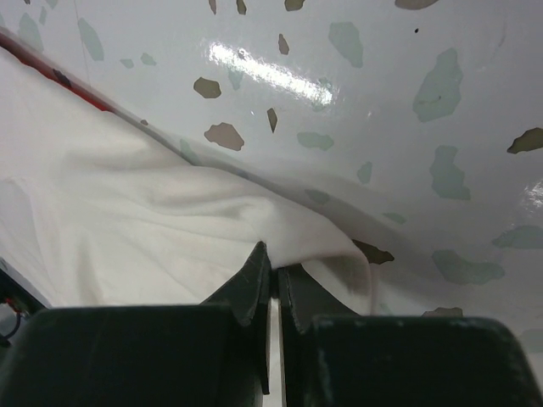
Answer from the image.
Subtracting the depth of the spot at pixel [505, 59] from that of the spot at pixel [285, 152] gives forty-nine millimetres.
From the viewpoint of this photo, the spot at pixel [355, 292] is one hundred forty-four millimetres away.
The distance from the spot at pixel [355, 292] to the spot at pixel [526, 129] is eighty-seven millimetres.
In this image, the depth of the spot at pixel [360, 265] is roughly one hundred thirty-five millimetres.
